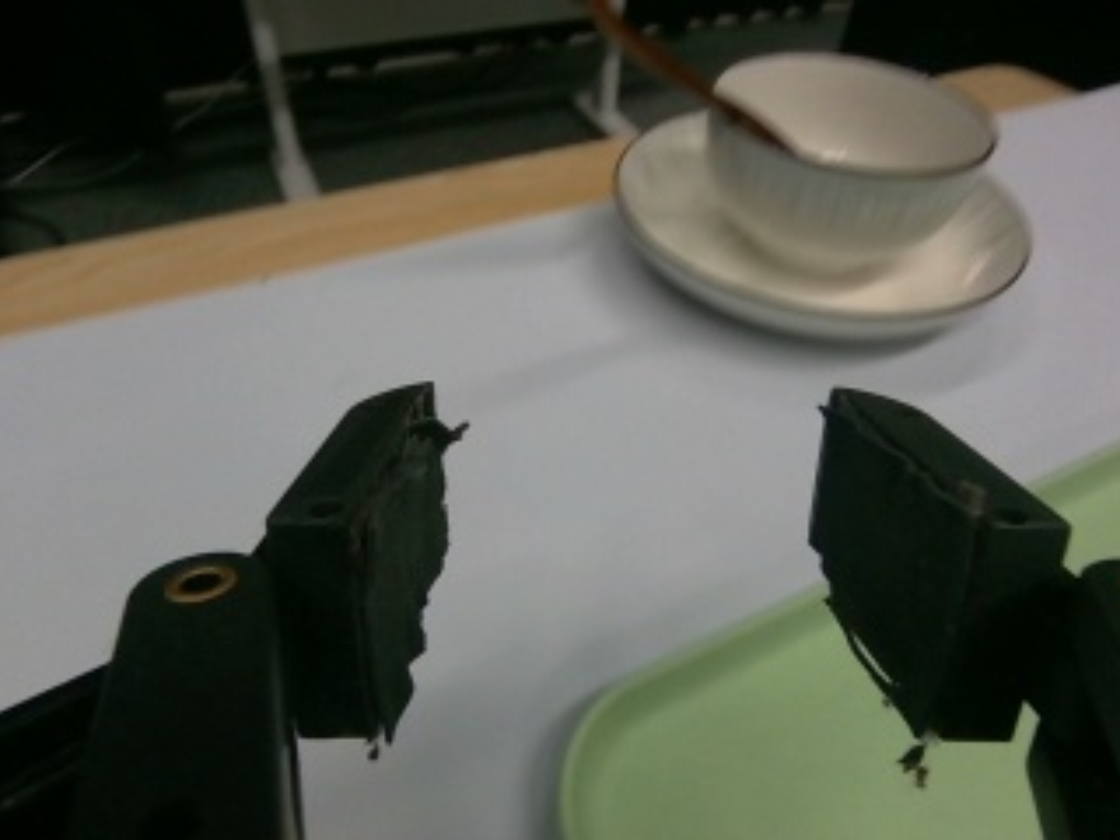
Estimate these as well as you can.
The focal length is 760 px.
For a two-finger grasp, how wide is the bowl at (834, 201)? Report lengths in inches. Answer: 4.0 inches
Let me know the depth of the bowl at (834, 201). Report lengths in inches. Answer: 11.1 inches
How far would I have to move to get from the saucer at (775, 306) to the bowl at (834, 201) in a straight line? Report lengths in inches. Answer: 1.8 inches
